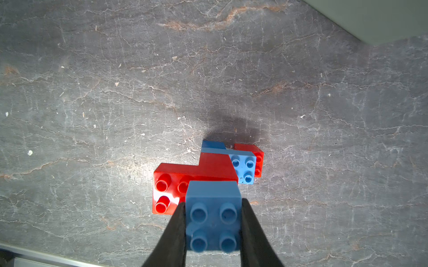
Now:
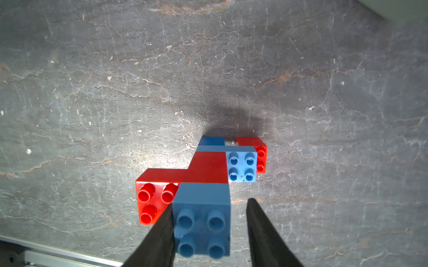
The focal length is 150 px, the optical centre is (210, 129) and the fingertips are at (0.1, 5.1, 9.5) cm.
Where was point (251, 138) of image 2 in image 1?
[247, 145]
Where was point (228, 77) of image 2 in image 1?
[228, 86]
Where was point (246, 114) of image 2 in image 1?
[243, 120]
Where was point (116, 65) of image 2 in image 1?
[123, 72]
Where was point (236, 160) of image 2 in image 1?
[238, 163]
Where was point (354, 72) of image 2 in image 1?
[338, 86]
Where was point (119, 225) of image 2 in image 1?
[117, 228]
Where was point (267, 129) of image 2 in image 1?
[262, 134]
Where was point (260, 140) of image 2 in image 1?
[256, 146]
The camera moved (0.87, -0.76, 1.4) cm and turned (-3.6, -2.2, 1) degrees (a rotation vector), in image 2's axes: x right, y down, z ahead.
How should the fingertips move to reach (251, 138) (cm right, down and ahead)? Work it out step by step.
Same point in image 1: (247, 145)
Lens distortion: small
Corrected for the turn = (247, 145) rotated by (3.6, 2.2, -1) degrees = (253, 135)
Parallax in y = 135 - 138 = -3 px, too small to triangulate
Depth ~ 20.6 cm
Right of the camera = (x - centre x) * depth / focal length = (251 - 210) * 20.6 / 150 = 5.6 cm
Down from the camera = (y - centre y) * depth / focal length = (138 - 129) * 20.6 / 150 = 1.2 cm
Offset = (right, down, depth) - fingertips = (5.6, 1.2, 20.6) - (0.1, 5.1, 9.5) = (5.5, -3.9, 11.1) cm
Between the fingers? no
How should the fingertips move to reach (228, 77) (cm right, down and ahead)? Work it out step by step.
Same point in image 1: (228, 86)
Lens distortion: small
Corrected for the turn = (228, 86) rotated by (3.6, 2.2, -1) degrees = (233, 75)
Parallax in x = 233 - 228 = 5 px, too small to triangulate
Depth ~ 19.7 cm
Right of the camera ~ 2.4 cm
Down from the camera ~ -6.4 cm
Offset = (right, down, depth) - fingertips = (2.4, -6.4, 19.7) - (0.1, 5.1, 9.5) = (2.3, -11.5, 10.2) cm
Between the fingers? no
